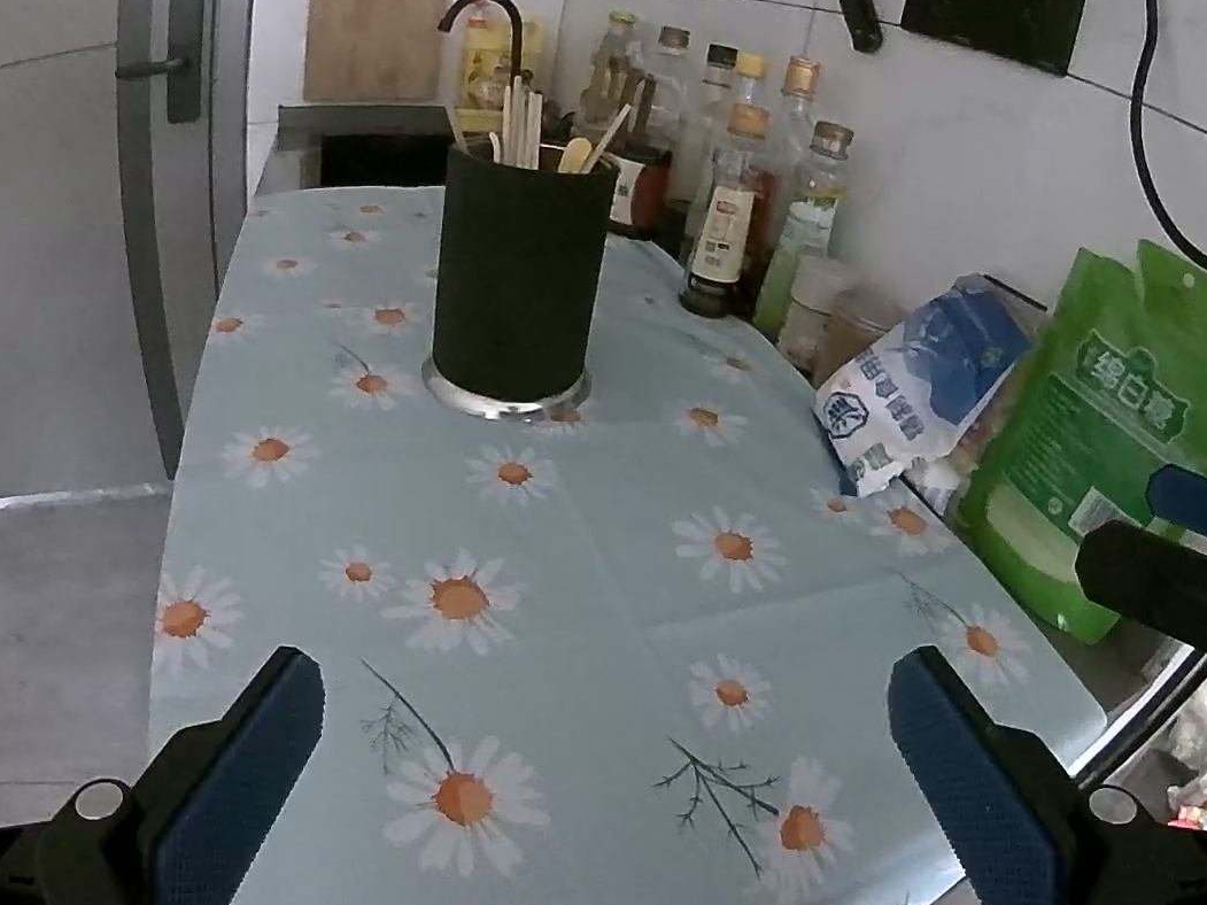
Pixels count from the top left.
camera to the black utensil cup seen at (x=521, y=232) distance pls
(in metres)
It's about 0.398 m away.

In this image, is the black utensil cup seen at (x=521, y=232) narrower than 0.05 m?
Nope

